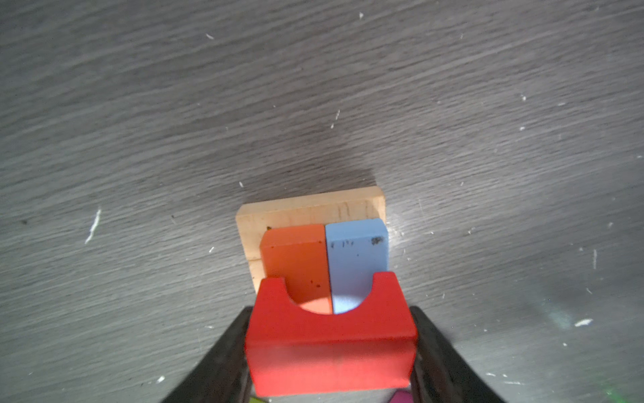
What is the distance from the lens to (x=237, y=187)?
12.1 cm

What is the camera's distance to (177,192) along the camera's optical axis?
119mm

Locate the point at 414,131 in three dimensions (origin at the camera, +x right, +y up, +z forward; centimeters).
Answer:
(4.5, 3.0, 11.7)

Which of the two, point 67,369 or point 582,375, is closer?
point 67,369

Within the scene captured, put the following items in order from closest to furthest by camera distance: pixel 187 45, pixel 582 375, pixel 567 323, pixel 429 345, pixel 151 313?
pixel 429 345 < pixel 187 45 < pixel 151 313 < pixel 567 323 < pixel 582 375

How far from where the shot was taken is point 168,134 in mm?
110

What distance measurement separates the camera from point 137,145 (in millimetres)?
110

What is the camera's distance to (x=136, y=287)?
13.6 cm

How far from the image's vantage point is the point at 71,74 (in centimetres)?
9.9

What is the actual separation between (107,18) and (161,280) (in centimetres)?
12.5

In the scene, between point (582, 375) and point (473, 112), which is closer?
point (473, 112)

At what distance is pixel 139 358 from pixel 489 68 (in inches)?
10.60

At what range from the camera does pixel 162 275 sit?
135mm

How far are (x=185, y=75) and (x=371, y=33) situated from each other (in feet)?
0.283

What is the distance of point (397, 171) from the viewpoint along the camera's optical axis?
12.4 cm

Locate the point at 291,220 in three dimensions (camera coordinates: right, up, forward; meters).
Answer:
(-0.019, -0.013, 0.113)

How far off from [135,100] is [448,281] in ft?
0.659
